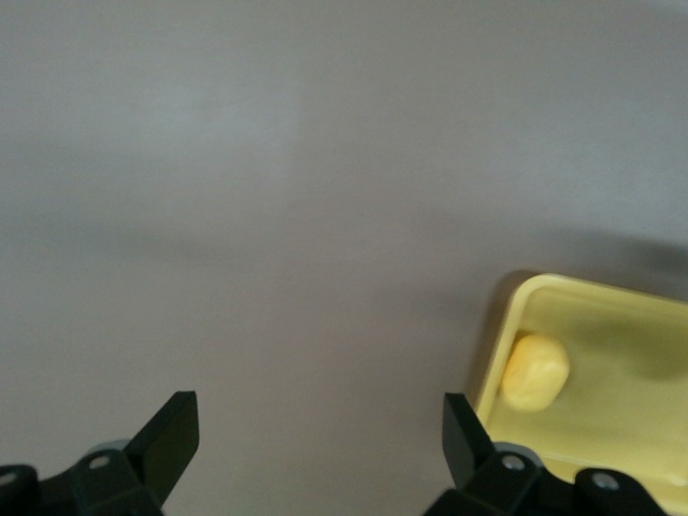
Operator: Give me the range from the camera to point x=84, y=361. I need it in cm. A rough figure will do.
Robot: ~55 centimeters
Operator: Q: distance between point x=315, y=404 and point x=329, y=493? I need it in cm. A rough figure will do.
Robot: ~13 centimeters
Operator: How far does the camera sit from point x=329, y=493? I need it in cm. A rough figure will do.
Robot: ~56 centimeters
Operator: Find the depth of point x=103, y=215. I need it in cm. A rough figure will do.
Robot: ~50 centimeters
